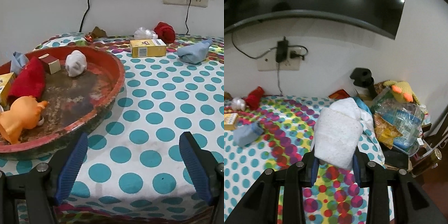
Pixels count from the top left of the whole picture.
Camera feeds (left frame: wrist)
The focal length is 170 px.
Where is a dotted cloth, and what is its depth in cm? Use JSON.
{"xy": [190, 106], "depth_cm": 25.6}
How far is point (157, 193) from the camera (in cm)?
14.7
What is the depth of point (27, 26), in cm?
52.8
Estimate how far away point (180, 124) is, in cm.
22.5
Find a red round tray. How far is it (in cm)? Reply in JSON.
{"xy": [107, 101], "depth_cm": 20.6}
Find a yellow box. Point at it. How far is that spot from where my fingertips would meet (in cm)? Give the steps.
Where the fingertips would meet: at (132, 131), depth ≈ 13.1 cm
Yellow box: at (148, 48), depth ≈ 40.4 cm
Ahead = object depth − fingertip depth = 40.4 − 13.1 = 27.3 cm
Right of the fingertips ≈ 3.8 cm
Down from the fingertips ≈ -13.0 cm
Distance = √(ahead² + right² + down²) = √(27.3² + 3.8² + (-13.0)²) = 30.5 cm
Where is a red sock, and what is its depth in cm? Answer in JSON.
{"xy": [164, 31], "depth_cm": 48.5}
